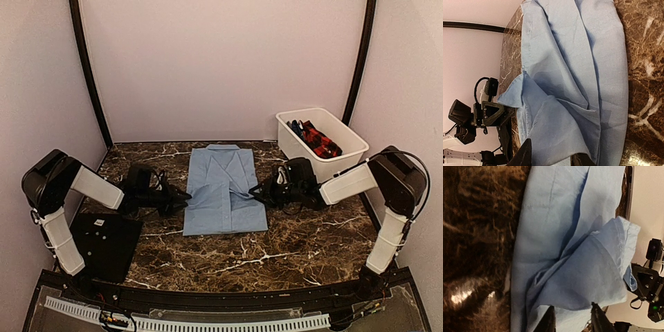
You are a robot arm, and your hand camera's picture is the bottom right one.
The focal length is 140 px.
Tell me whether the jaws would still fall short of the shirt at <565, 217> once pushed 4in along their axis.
No
